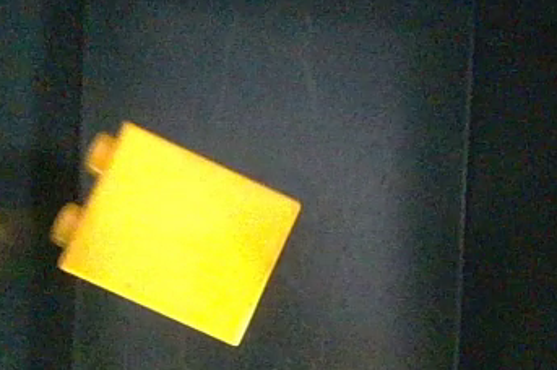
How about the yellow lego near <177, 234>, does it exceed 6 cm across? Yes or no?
No
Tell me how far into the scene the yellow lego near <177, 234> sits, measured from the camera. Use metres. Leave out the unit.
0.125
